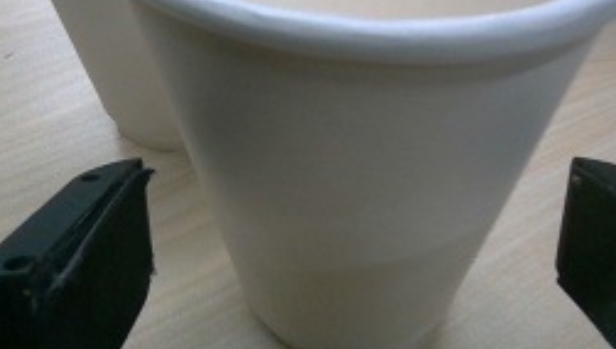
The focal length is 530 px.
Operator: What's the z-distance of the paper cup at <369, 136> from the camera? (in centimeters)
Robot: 6.8
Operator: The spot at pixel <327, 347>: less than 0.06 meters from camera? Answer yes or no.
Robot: No.
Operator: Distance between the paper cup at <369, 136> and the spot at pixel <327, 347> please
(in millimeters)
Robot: 78
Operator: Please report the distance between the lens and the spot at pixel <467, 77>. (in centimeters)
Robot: 6.1
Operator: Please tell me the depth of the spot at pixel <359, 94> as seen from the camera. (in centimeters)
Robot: 6.2
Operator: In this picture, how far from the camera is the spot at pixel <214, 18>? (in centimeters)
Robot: 6.0
